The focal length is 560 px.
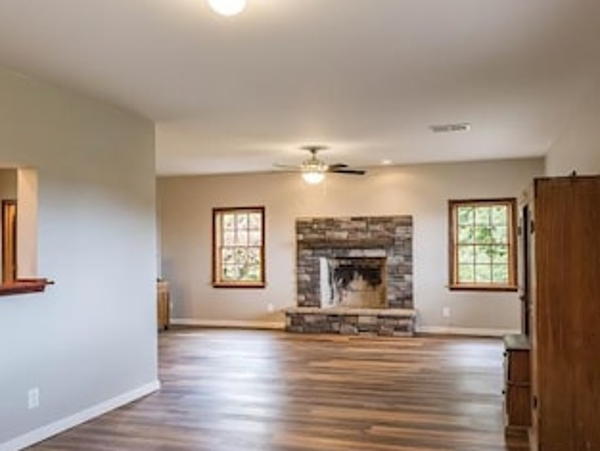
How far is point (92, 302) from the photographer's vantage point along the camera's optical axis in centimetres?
440

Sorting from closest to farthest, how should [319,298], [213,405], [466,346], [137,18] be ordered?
[137,18]
[213,405]
[466,346]
[319,298]

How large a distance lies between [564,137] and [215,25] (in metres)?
3.93

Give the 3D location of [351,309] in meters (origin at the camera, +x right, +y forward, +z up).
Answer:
(0.79, 8.25, -1.26)

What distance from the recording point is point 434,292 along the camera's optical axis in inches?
316

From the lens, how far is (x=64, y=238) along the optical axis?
4140 mm

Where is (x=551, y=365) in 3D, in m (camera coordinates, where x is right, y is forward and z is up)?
(1.43, 3.08, -0.80)

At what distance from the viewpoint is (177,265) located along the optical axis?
937 centimetres

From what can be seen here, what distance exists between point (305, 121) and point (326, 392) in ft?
8.06

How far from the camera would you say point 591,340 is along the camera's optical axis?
9.88 feet

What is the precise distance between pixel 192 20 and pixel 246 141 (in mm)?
3344

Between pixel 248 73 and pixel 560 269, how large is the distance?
2.29m

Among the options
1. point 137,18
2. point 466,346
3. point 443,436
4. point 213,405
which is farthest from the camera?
point 466,346

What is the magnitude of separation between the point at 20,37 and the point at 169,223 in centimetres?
644

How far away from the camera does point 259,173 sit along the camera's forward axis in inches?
352

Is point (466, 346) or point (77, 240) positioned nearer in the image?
point (77, 240)

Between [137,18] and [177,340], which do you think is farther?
[177,340]

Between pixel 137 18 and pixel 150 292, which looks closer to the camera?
pixel 137 18

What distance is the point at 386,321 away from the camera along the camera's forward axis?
7925 mm

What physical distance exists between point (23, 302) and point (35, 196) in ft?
2.33

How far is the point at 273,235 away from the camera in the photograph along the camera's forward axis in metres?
8.88

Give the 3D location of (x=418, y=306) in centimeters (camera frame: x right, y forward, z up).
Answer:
(177, 811, -119)

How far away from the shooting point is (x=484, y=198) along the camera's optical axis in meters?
7.82
